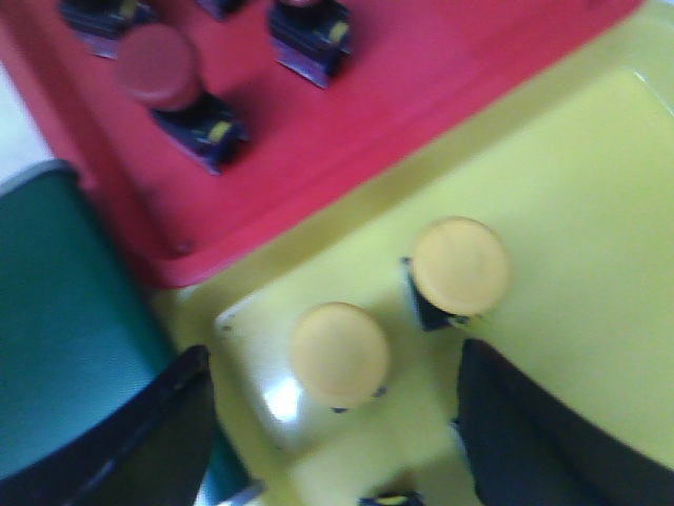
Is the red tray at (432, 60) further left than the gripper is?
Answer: No.
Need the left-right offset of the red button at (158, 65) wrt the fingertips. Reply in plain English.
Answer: Roughly 7.9 cm to the left for the red button at (158, 65).
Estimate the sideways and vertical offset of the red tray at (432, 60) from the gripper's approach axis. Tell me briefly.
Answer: It's 5.4 cm to the right and 6.3 cm up.
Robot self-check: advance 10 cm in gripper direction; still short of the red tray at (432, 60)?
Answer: Yes.
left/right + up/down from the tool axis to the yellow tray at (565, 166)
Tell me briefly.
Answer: Translate 12.3 cm to the right and 0.8 cm up.
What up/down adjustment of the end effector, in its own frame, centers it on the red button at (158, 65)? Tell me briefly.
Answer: It's 6.3 cm up in the gripper's frame.
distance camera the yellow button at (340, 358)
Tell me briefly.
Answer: 19.2 cm.
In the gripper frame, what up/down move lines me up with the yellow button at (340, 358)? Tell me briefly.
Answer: You'd move 3.8 cm down.
